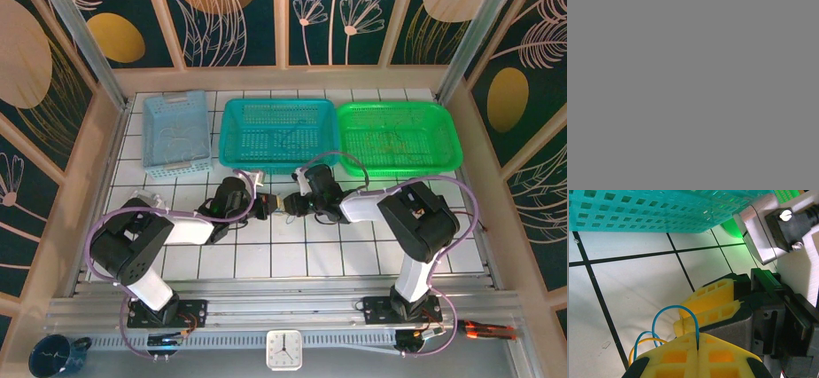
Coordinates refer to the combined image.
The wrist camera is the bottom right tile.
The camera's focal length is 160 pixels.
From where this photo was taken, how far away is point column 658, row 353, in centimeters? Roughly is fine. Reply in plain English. The range from the camera to point column 658, row 353 is 7 cm.
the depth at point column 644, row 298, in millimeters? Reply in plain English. The camera is separated from point column 644, row 298 by 151 mm.
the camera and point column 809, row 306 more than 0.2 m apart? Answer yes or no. no
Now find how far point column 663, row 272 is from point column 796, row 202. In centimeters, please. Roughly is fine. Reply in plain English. Measured in 3D, the distance from point column 796, row 202 to point column 663, row 272 is 13 cm.
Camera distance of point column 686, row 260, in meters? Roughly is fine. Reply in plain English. Seen from the camera, point column 686, row 260 lies at a depth of 0.21 m.
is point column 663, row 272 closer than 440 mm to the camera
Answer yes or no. yes
